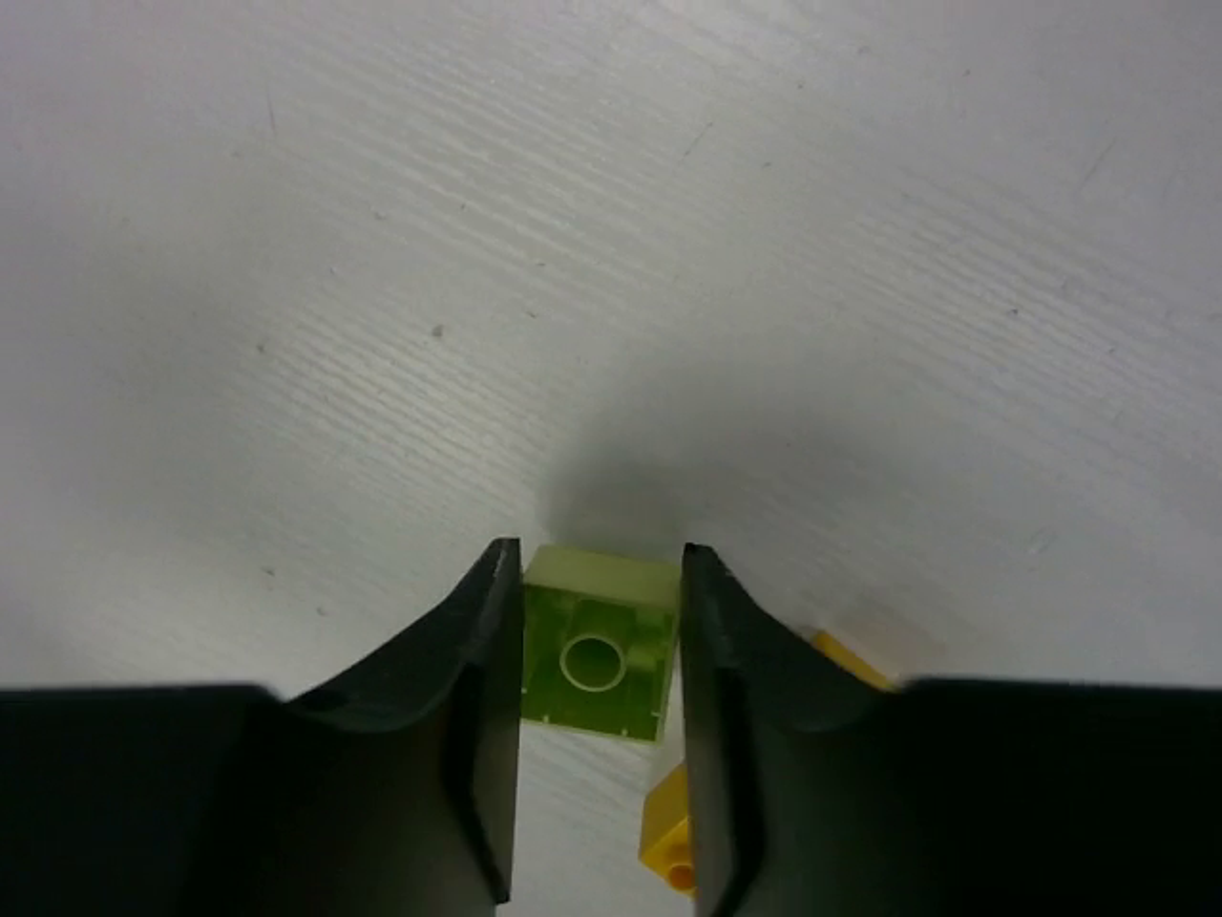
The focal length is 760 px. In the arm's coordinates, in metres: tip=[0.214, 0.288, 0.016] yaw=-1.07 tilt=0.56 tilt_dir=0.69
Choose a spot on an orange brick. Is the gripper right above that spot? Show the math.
Orange brick: pixel (667, 839)
Spot straight below the gripper: (604, 560)
Gap right in the picture: about 0.014 m
Gap up in the picture: about -0.065 m
Picture right, in the arm's axes = (cos(yaw), sin(yaw)) = (cos(-1.07), sin(-1.07)) = (0.480, -0.877)
Picture up, in the arm's axes = (-sin(yaw), cos(yaw)) = (0.877, 0.480)
Move = gap right * picture right + gap up * picture up = 0.014 * (0.480, -0.877) + (-0.065) * (0.877, 0.480) = (-0.050, -0.043) m
Target = tip + move = (0.214, 0.288) + (-0.050, -0.043) = (0.164, 0.245) m
Length of the move = sqrt((-0.050)^2 + (-0.043)^2) = 0.066 m
Lined up (within 0.02 m)? 0.066 >= 0.02, so no
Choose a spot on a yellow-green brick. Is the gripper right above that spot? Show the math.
Yellow-green brick: pixel (598, 658)
Spot straight below the gripper: (604, 560)
Gap right in the picture: about 0.001 m
Gap up in the picture: about -0.015 m
Picture right, in the arm's axes = (cos(yaw), sin(yaw)) = (cos(-1.07), sin(-1.07)) = (0.480, -0.877)
Picture up, in the arm's axes = (-sin(yaw), cos(yaw)) = (0.877, 0.480)
Move = gap right * picture right + gap up * picture up = 0.001 * (0.480, -0.877) + (-0.015) * (0.877, 0.480) = (-0.013, -0.008) m
Target = tip + move = (0.214, 0.288) + (-0.013, -0.008) = (0.201, 0.280) m
Length of the move = sqrt((-0.013)^2 + (-0.008)^2) = 0.015 m
Lined up (within 0.02 m)? 0.015 < 0.02, so yes
